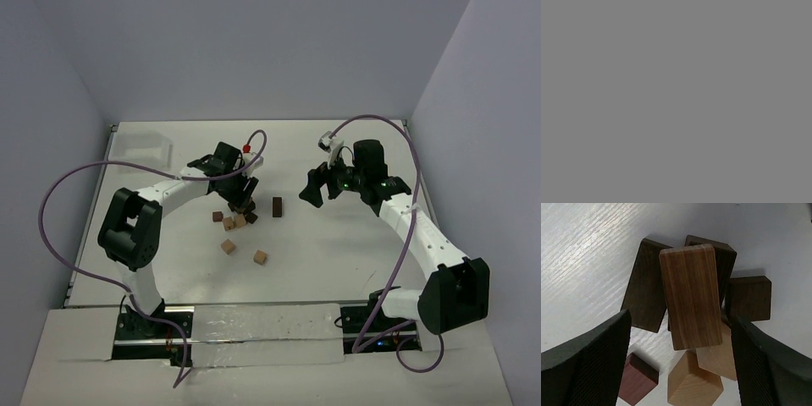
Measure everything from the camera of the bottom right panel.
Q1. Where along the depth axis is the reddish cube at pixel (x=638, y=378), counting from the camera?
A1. 207 millimeters

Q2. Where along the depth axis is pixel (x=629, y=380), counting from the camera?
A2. 208 millimeters

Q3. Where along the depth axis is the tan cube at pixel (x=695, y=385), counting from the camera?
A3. 193 millimeters

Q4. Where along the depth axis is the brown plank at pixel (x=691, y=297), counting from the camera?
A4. 151 millimeters

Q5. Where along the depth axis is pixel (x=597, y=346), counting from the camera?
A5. 103 millimeters

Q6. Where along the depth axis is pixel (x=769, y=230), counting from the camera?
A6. 178 millimeters

